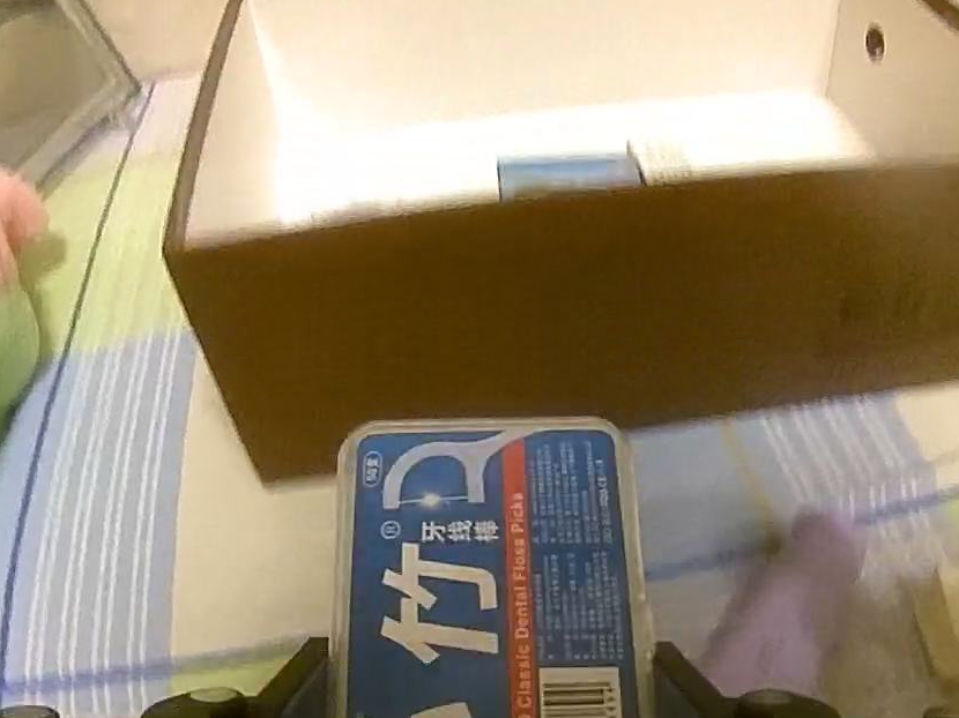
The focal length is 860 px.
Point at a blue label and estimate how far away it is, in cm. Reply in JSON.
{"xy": [491, 647], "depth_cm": 13.6}
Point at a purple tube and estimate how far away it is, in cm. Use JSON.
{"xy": [780, 626], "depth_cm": 25.6}
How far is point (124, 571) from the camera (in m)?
0.307
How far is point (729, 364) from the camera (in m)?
0.306
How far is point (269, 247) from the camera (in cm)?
23.6
